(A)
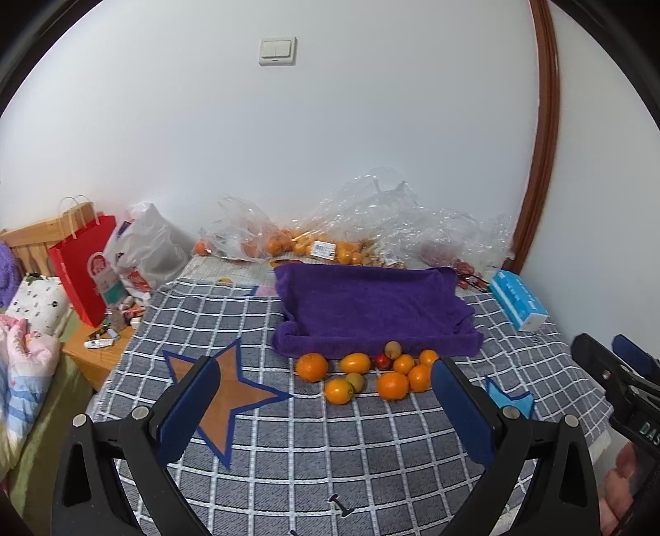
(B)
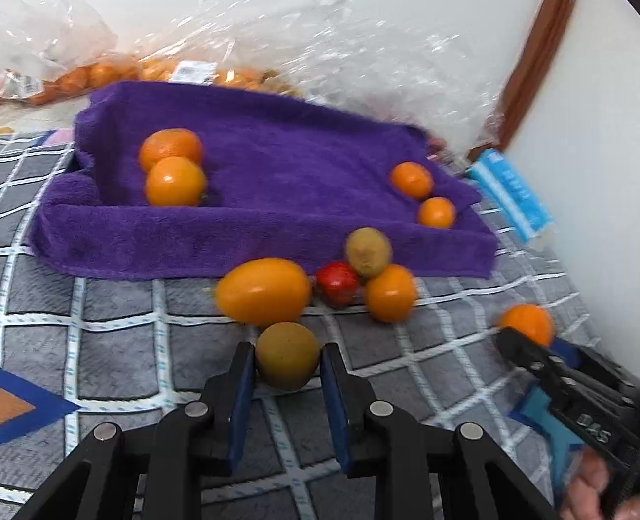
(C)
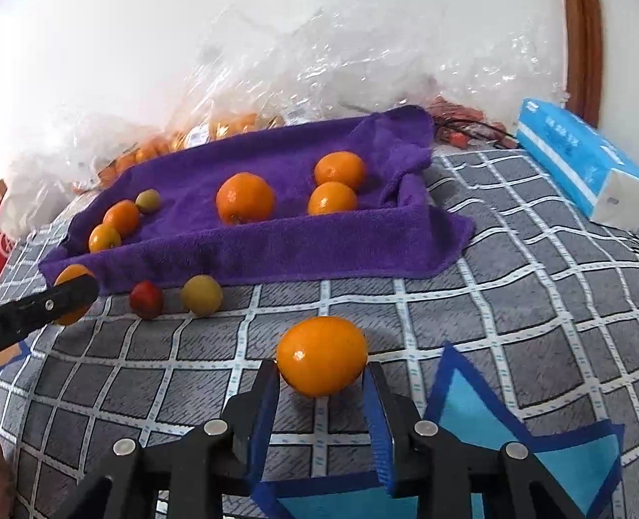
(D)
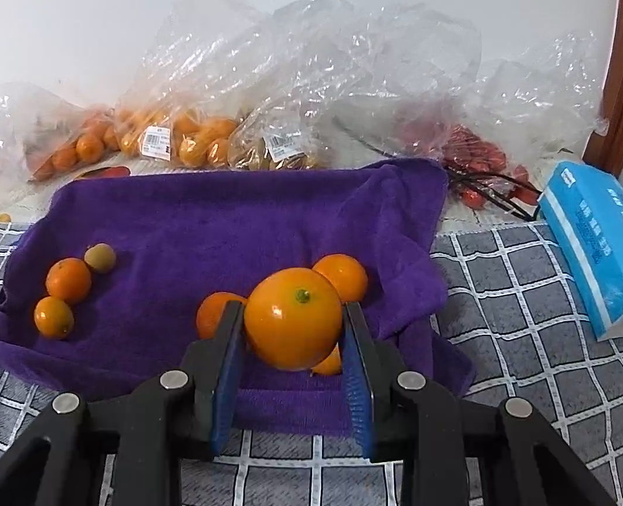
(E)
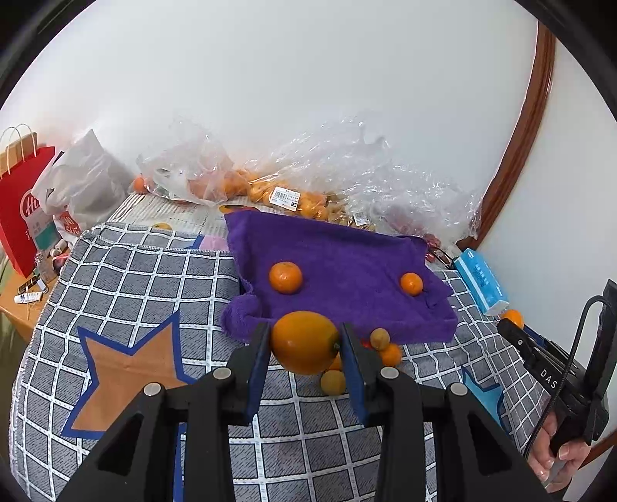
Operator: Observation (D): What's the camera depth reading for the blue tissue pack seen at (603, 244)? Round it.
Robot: 21 centimetres
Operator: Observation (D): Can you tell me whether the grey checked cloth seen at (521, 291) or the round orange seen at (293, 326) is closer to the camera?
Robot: the round orange
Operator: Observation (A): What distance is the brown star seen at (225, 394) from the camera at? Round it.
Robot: 29 centimetres
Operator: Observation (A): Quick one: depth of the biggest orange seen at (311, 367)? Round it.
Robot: 32 centimetres
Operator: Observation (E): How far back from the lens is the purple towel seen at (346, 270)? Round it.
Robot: 37 centimetres
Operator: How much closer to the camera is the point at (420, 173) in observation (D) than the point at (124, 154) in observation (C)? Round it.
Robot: 9 centimetres
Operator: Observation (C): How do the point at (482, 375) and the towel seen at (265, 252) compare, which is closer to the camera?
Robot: the point at (482, 375)
